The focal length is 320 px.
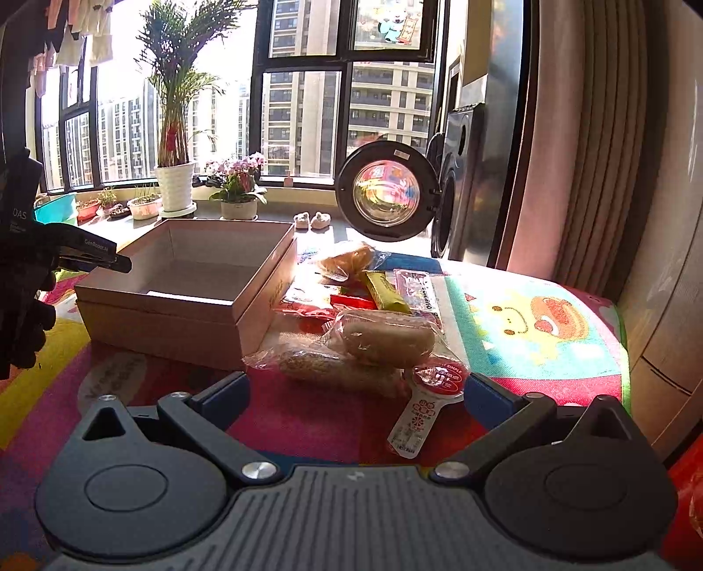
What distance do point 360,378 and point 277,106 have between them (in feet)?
8.185

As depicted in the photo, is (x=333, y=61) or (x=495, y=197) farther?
(x=333, y=61)

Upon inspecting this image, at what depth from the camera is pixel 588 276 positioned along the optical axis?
0.559 m

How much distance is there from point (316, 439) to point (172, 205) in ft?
8.081

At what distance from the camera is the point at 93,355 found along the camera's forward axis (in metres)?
0.254

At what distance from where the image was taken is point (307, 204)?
2.384m

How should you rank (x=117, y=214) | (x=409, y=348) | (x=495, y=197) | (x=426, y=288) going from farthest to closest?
(x=117, y=214), (x=495, y=197), (x=426, y=288), (x=409, y=348)

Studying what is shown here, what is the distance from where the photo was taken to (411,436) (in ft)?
0.693

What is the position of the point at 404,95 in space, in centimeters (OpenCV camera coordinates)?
(34.6, -144.5, 203.3)

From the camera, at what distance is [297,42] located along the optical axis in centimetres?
184.9

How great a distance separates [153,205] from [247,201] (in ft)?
3.001

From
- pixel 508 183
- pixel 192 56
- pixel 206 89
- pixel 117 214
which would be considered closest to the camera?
pixel 508 183

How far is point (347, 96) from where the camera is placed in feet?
6.628

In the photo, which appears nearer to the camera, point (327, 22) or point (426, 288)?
point (426, 288)

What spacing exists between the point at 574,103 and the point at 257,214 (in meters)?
2.260

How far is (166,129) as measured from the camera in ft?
6.230

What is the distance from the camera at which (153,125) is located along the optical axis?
230.5cm

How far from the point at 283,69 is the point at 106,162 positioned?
7.088 feet

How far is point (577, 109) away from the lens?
404 millimetres

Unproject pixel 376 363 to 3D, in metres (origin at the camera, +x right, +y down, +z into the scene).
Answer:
(0.015, 0.050, 0.240)

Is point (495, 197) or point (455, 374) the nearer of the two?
point (455, 374)

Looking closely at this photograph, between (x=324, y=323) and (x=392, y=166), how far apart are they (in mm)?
1305

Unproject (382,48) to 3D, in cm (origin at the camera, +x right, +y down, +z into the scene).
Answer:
(18.6, -173.2, 181.5)
